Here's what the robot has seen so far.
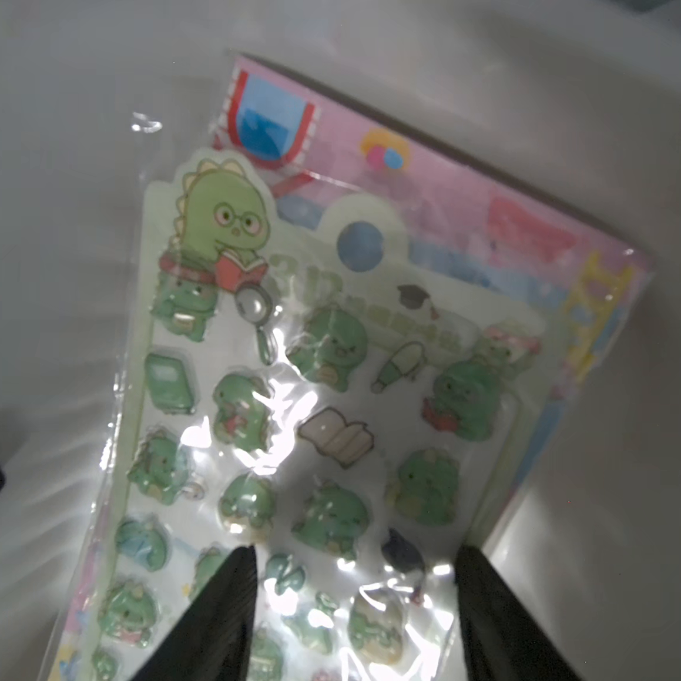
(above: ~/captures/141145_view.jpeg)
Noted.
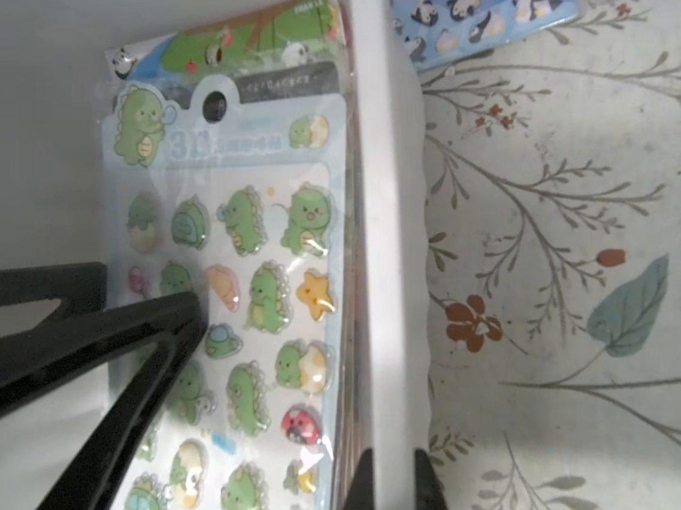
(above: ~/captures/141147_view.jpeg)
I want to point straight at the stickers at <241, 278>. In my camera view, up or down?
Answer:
up
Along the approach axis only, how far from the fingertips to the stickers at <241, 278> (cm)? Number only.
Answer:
3.4
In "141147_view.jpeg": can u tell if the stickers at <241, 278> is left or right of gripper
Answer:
left
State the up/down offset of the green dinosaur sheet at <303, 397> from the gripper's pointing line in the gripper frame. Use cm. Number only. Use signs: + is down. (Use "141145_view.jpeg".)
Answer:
-3.5
